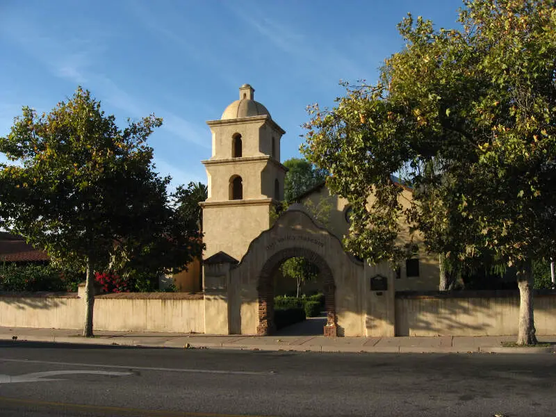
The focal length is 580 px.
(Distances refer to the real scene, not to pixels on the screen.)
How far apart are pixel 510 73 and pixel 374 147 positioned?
11.5 ft

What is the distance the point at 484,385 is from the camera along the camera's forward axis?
368 inches

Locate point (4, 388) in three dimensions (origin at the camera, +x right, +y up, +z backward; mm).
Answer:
(-4346, -2866, -9188)

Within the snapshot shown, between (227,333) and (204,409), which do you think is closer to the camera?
(204,409)

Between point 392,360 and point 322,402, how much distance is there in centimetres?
542

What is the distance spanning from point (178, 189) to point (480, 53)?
36.3ft

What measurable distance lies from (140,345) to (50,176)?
6226 mm

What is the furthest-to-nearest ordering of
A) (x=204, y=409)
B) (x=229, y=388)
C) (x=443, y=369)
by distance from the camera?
(x=443, y=369), (x=229, y=388), (x=204, y=409)

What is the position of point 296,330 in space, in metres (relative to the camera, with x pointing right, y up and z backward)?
(0.68, -4.52, -21.41)

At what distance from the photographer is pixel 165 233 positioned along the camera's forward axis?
21.0m

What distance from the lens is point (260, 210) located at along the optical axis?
32.8 metres

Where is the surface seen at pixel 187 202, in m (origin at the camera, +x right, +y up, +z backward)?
(-3.58, 0.23, -22.97)

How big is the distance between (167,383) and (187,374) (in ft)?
3.52

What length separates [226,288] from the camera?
20219mm

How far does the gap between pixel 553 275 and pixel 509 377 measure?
22.8 metres

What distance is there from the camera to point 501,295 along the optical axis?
1800 centimetres

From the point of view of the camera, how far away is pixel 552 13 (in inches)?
492

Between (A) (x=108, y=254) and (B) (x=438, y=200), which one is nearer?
(B) (x=438, y=200)

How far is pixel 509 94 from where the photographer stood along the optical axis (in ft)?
44.3

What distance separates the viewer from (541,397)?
27.2 feet

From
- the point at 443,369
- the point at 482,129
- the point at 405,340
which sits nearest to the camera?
the point at 443,369

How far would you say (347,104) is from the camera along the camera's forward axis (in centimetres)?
1548

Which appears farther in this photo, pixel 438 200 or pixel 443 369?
pixel 438 200
